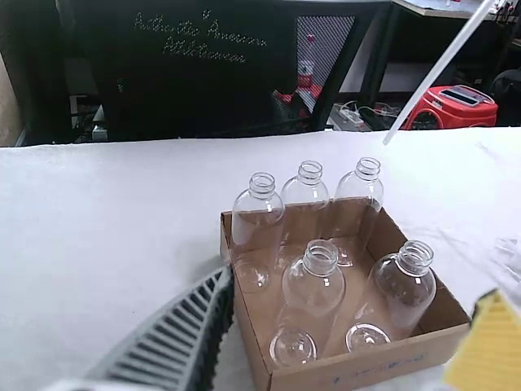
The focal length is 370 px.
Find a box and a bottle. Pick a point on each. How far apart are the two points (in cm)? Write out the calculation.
Box: pixel (340, 370), depth ≈ 23.6 cm
Bottle: pixel (399, 293), depth ≈ 23.5 cm
Difference in the image plane ≈ 6.2 cm
Depth difference = 23.6 - 23.5 = 0.1 cm
Distance = √(difference in the image plane² + depth difference²) = √(6.2² + 0.1²) = 6.2 cm
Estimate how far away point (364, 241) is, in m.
0.366
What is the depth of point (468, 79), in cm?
232.8
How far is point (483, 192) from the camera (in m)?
0.486
